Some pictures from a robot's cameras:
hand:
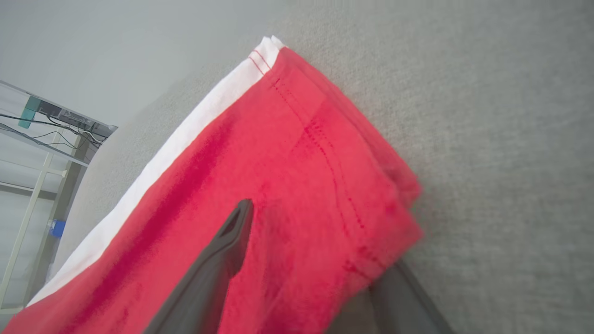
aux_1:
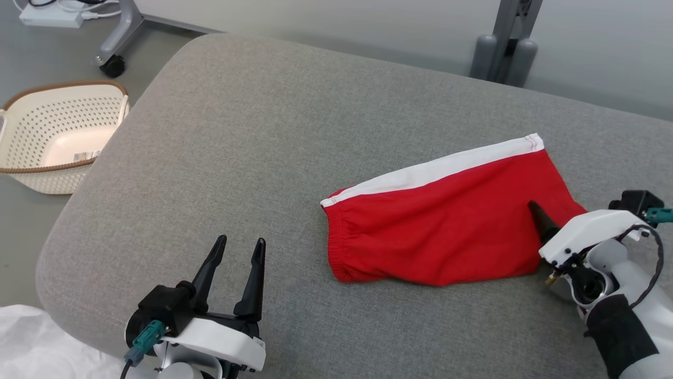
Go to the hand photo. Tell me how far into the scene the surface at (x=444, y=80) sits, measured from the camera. About 10.3 cm.
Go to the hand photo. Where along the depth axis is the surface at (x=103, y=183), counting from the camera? About 34.9 cm.
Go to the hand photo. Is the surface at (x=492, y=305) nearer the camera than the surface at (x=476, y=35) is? Yes.
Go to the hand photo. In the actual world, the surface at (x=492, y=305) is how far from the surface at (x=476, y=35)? About 11.3 cm.
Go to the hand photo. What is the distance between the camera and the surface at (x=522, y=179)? About 7.4 cm.
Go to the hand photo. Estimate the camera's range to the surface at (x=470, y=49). About 10.2 cm.
